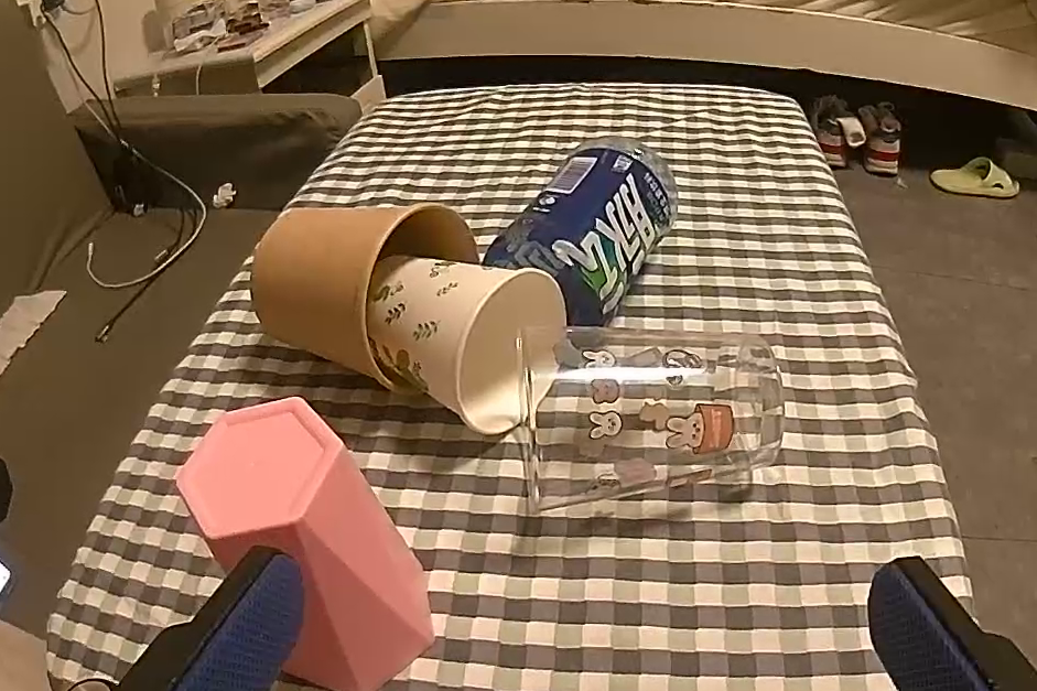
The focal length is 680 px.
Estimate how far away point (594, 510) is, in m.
0.270
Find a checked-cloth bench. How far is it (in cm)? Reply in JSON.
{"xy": [591, 668], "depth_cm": 22.1}
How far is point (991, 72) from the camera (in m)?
1.223
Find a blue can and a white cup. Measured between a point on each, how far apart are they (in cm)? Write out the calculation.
Blue can: at (591, 238), depth ≈ 30.5 cm
White cup: at (470, 343), depth ≈ 26.1 cm
Offset in the image plane ≈ 6.7 cm
Depth offset = 30.5 - 26.1 = 4.4 cm
Straight-line distance = sqrt(offset in the image plane^2 + depth offset^2) = sqrt(6.7^2 + 4.4^2) = 8.0 cm
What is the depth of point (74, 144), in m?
0.829
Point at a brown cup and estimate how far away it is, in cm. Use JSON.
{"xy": [337, 282], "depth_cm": 27.5}
